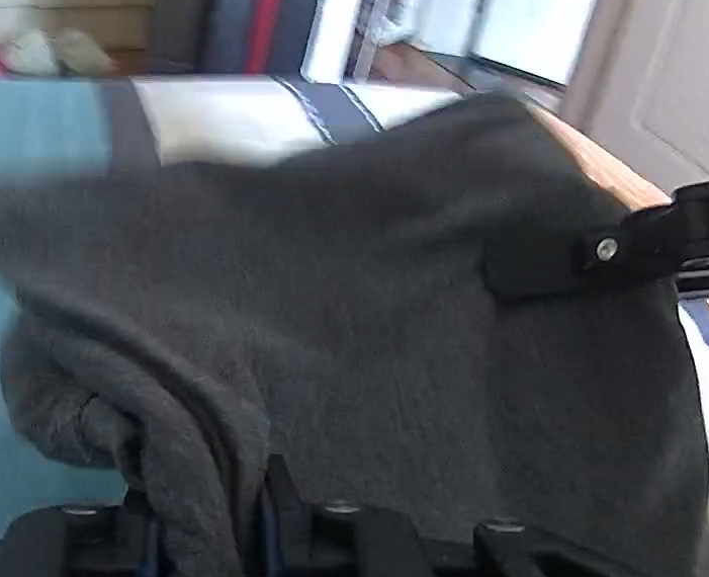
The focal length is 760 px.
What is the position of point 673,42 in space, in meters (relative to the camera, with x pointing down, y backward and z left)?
(-0.586, -1.661, -0.794)

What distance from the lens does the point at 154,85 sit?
0.553 m

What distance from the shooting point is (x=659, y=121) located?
1716 mm

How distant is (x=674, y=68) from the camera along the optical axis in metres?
1.665

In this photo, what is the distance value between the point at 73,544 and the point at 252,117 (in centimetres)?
47.4

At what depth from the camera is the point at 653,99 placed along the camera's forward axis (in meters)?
1.728

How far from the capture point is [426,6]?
264.0 centimetres

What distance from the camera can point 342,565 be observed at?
9.4 centimetres

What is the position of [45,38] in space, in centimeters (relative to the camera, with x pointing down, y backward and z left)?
(-58.8, -158.3, 69.7)

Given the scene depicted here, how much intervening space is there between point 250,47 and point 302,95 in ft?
2.045

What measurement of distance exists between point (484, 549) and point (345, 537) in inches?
0.75

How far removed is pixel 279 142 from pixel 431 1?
7.702 ft

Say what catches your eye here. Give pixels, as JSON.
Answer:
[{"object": "dark grey knitted garment", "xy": [295, 300]}]

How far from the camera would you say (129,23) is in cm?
182.6

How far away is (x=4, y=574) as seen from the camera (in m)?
0.075
